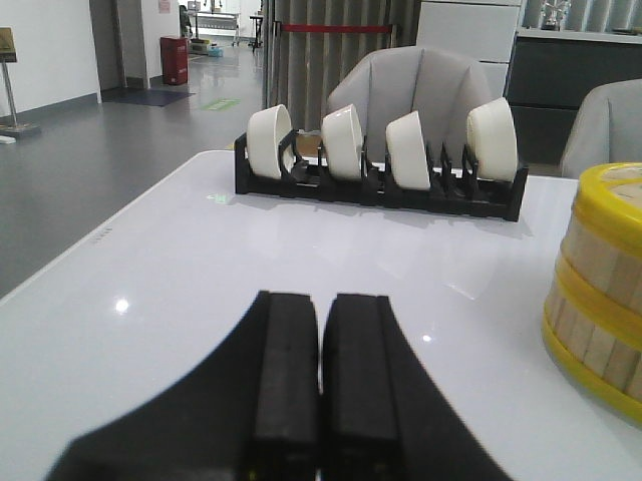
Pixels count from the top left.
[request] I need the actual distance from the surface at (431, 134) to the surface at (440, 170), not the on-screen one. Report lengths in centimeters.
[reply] 70.4
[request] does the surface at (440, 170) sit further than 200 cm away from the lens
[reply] no
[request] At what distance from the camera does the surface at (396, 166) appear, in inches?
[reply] 27.0
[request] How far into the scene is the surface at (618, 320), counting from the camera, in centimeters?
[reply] 34.5
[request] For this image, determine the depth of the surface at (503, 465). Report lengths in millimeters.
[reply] 310
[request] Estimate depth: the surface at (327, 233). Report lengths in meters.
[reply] 0.614
